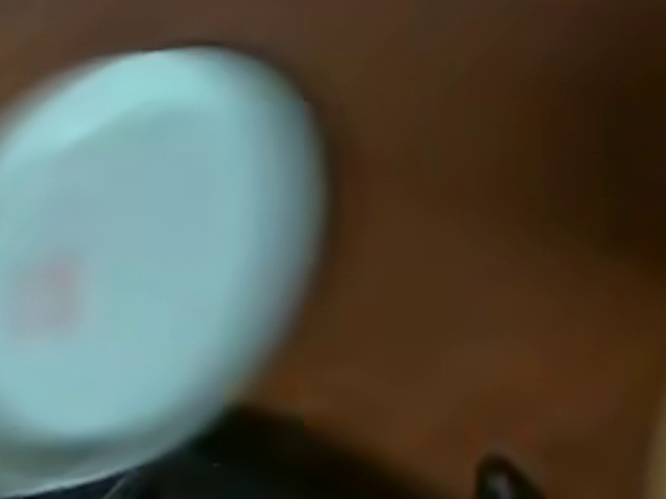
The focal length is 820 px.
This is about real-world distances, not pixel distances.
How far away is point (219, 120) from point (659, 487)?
0.21m

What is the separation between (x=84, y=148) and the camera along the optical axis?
37.3 cm

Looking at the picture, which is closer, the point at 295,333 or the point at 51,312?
the point at 295,333

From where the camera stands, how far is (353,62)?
328mm

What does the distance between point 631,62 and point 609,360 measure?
102 millimetres

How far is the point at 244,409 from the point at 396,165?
106mm

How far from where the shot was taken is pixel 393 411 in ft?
0.92

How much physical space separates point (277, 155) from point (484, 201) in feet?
0.28

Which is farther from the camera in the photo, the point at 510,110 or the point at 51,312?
the point at 51,312

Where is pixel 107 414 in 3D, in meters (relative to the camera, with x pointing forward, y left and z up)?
(0.324, 0.090, -0.065)

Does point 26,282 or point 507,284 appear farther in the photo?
point 26,282

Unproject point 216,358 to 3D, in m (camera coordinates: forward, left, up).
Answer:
(0.311, 0.044, -0.041)

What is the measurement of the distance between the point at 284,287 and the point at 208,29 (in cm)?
13.3

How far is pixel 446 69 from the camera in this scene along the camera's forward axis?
1.016 ft

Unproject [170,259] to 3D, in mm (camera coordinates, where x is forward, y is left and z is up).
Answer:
(333, 66, -4)

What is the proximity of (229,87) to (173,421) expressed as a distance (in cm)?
13.9

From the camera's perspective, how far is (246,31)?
35.7 centimetres

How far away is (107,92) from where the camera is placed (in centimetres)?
36.8

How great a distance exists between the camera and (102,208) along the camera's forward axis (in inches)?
14.09

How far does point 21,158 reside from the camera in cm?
38.2

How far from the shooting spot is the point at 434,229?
11.54 inches
